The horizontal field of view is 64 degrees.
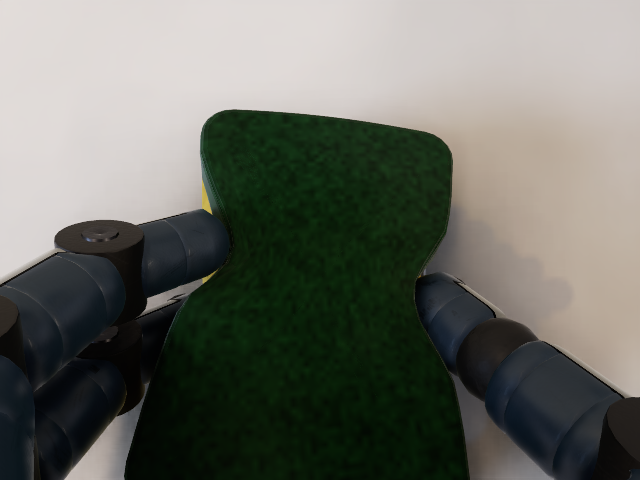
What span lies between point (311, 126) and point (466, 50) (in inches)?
3.70

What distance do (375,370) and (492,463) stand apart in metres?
0.050

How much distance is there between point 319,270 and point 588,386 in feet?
0.184

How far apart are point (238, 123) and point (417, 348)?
70 millimetres

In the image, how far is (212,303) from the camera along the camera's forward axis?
111 millimetres

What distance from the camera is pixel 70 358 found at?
8.4 centimetres

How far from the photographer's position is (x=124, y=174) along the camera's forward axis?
15.8cm

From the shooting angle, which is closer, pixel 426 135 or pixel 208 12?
pixel 426 135

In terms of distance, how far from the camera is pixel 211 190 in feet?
0.405

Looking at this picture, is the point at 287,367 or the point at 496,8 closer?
the point at 287,367

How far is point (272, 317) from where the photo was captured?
109 millimetres

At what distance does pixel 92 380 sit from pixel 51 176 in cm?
8.4

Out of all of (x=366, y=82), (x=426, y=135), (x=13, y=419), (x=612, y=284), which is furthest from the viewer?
(x=366, y=82)

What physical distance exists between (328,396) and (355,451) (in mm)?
11

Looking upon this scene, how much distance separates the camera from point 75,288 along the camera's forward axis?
0.084 m

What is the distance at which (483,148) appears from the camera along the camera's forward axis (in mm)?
173

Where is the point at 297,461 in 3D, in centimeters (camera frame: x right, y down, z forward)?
(-0.4, 4.2, 9.7)

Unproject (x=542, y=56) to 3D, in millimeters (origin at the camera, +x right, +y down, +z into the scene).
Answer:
(84, -70, 195)

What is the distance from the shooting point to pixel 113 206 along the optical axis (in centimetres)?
15.3

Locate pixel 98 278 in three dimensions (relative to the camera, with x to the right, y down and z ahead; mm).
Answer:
(-39, 7, 89)

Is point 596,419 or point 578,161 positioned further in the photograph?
point 578,161

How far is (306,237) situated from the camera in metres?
0.118

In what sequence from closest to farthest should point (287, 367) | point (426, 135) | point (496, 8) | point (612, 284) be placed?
point (287, 367), point (426, 135), point (612, 284), point (496, 8)
